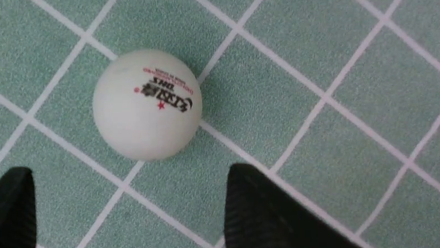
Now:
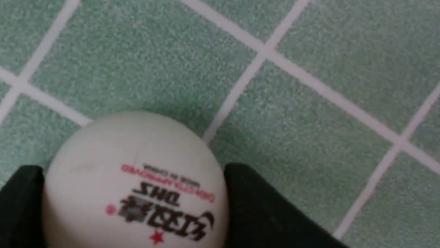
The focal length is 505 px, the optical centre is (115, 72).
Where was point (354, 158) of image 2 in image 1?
[294, 102]
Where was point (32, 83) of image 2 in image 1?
[93, 36]
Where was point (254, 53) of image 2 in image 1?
[229, 29]
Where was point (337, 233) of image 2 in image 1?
[283, 157]
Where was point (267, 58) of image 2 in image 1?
[238, 33]
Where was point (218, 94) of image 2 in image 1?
[206, 53]
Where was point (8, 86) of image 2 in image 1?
[79, 37]
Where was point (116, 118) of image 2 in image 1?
[146, 49]
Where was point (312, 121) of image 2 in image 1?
[266, 74]
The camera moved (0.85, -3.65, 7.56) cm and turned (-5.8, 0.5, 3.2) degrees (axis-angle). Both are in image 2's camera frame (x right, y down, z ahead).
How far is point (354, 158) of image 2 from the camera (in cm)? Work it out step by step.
In image 1: (294, 102)
Lens distortion: small
Corrected for the turn = (294, 102) rotated by (5.8, -0.5, -3.2) degrees = (289, 41)
Parallax in y = 41 − 158 = -117 px
Pixels from centre = 41 − 72 = -31 px
Depth = (focal length × move down − pixels from centre × move ahead) / parallax = (505 × (-3.65) − (-31) × 7.56) / (-117) = (-1843.25 − (-234.36)) / (-117) = -1608.89 / (-117) = 13.8 cm
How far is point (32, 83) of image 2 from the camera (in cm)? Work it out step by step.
In image 1: (93, 36)
Lens distortion: small
Corrected for the turn = (93, 36) rotated by (5.8, -0.5, -3.2) degrees = (85, -14)
Parallax in y = -14 − 83 = -97 px
Pixels from centre = -14 − 72 = -86 px
Depth = (focal length × move down − pixels from centre × move ahead) / parallax = (505 × (-3.65) − (-86) × 7.56) / (-97) = (-1843.25 − (-650.16)) / (-97) = -1193.09 / (-97) = 12.3 cm
